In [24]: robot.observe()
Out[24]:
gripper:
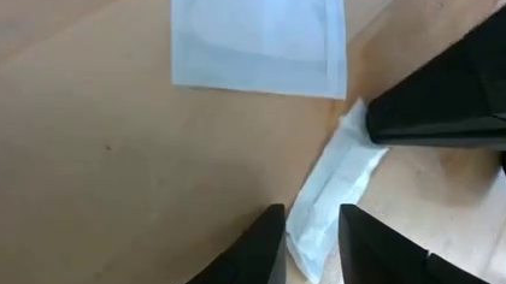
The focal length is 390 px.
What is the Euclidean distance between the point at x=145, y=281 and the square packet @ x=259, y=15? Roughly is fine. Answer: 0.07 m
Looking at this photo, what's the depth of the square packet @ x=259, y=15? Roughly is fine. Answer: 0.10 m
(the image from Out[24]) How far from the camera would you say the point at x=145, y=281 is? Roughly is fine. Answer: 0.09 m
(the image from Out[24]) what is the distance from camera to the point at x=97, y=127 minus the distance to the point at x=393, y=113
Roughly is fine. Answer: -0.05 m
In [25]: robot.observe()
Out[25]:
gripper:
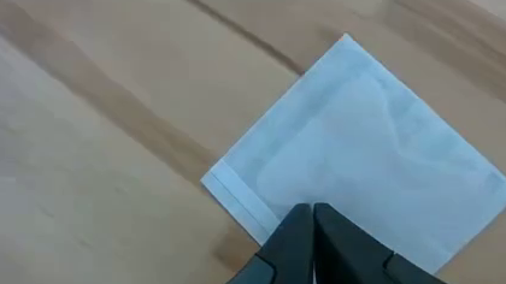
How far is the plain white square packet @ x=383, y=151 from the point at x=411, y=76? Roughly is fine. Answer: 0.02 m
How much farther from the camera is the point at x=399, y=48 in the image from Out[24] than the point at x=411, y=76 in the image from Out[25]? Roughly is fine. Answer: 0.05 m
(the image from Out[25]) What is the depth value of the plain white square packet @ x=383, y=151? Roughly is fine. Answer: 0.09 m
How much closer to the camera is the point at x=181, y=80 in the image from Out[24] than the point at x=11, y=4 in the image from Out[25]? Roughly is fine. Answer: 0.02 m
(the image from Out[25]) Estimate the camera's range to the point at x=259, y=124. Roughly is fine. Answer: 0.10 m
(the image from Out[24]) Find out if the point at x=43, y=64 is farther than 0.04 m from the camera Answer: Yes
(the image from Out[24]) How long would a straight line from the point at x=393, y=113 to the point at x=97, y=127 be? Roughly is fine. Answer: 0.09 m
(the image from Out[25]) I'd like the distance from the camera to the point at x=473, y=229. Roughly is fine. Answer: 0.09 m
